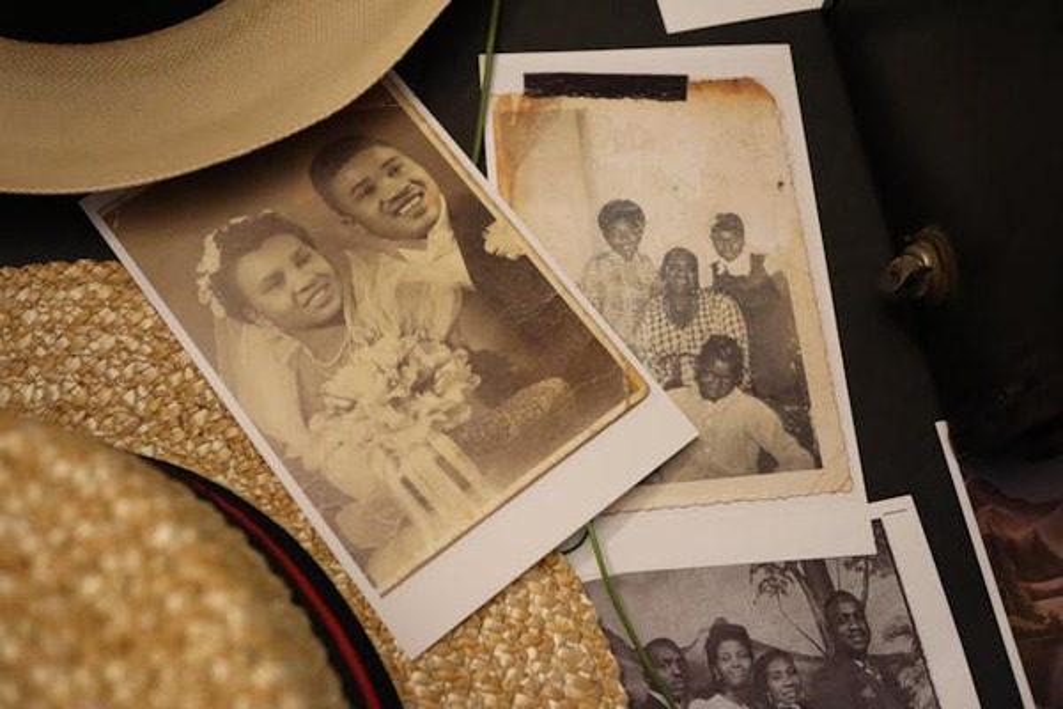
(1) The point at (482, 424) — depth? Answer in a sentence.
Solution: The estimated depth of the point at (482, 424) from the camera is 19.6 inches.
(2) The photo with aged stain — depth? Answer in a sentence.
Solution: The estimated depth of the photo with aged stain from the camera is 20.9 inches.
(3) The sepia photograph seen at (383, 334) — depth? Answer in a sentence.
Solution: The estimated depth of the sepia photograph seen at (383, 334) from the camera is 19.8 inches.
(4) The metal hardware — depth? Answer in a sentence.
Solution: The estimated depth of the metal hardware from the camera is 19.6 inches.
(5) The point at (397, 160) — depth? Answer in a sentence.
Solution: The estimated depth of the point at (397, 160) from the camera is 20.6 inches.
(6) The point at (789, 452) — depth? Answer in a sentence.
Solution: The estimated depth of the point at (789, 452) from the camera is 20.2 inches.
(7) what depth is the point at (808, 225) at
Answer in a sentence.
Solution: Measured from the camera, the point at (808, 225) is 21.2 inches away.
